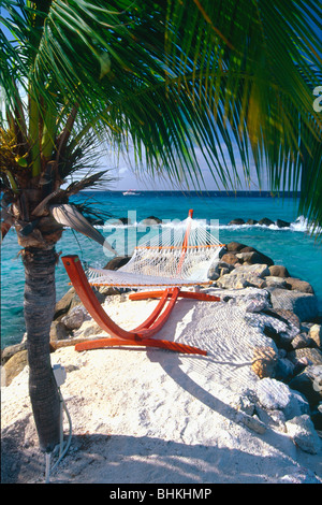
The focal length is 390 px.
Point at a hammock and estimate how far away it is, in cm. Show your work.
Position in the image: (150, 271)
Endpoints: (75, 346), (217, 241)
Size in pixels = √((217 - 75)² + (346 - 241)²) = 177 px
Real size ≈ 206.7 cm
Depth = focal length × real size / size in pixels = 390 × 206.7 / 177 = 455.4 cm
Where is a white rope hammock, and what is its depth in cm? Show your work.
Position in the image: (166, 260)
Endpoints: (90, 283), (220, 243)
Size in pixels = √((220 - 90)² + (283 - 243)²) = 136 px
Real size ≈ 166.3 cm
Depth = focal length × real size / size in pixels = 390 × 166.3 / 136 = 476.9 cm
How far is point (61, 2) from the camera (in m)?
1.533
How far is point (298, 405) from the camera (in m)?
2.972
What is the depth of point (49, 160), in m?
2.074
